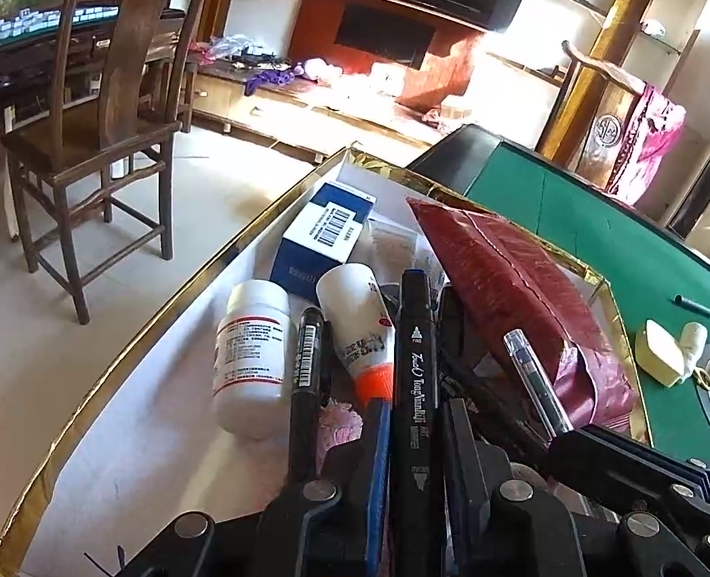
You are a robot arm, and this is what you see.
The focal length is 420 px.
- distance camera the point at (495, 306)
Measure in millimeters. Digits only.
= 190
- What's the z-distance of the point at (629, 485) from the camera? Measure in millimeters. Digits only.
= 88
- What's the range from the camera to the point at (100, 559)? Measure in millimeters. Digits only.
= 99
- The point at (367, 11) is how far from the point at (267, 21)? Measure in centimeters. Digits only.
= 64.7
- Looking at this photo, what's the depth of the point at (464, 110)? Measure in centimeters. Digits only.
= 189.2
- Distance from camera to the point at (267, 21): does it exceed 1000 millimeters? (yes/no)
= yes
